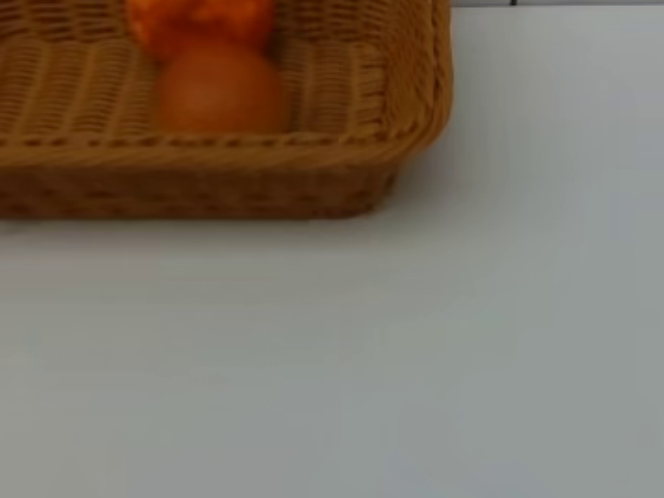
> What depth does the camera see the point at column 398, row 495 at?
~44 cm.
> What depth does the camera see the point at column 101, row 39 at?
~66 cm.
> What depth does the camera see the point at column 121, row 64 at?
~65 cm.
